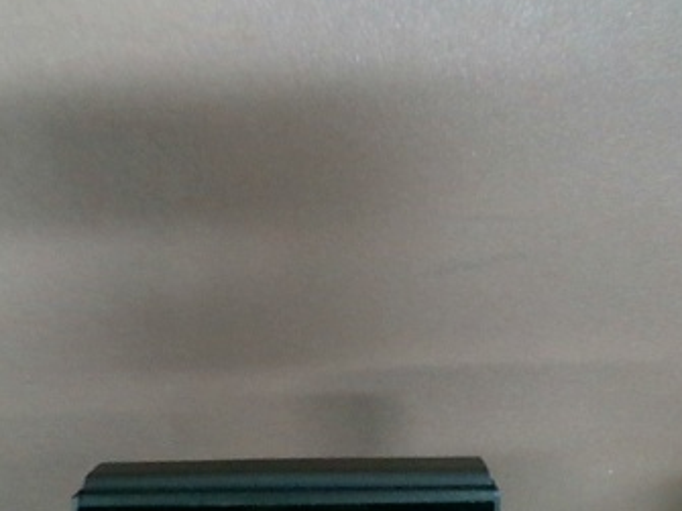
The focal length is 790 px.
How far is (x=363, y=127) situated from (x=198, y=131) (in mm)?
34

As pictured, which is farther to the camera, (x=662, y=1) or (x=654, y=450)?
(x=654, y=450)

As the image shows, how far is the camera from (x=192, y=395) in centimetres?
18.0

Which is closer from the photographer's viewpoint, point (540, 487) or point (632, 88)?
point (632, 88)

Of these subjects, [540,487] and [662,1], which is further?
[540,487]

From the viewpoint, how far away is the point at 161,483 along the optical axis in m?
0.13

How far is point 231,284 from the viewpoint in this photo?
17.4 centimetres

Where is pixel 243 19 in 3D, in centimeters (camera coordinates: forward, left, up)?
(16.0, 1.9, 4.7)

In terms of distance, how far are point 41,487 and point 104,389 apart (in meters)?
0.03

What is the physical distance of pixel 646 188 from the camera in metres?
0.17

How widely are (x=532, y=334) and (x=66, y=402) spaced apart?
10.8cm

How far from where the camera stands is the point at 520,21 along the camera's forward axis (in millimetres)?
160

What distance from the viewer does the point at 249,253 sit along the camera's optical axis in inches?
6.77

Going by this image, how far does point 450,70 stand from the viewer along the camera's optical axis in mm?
162

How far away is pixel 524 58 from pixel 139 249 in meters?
0.09

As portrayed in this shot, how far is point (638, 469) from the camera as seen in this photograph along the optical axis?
0.18 m

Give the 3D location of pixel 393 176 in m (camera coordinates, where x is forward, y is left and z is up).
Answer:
(0.168, -0.011, 0.016)

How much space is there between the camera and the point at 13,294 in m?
0.17

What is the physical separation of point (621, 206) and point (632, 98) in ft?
0.07

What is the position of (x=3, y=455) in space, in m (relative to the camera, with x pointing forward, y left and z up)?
(0.184, 0.080, -0.048)

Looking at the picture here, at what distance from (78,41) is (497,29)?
84mm
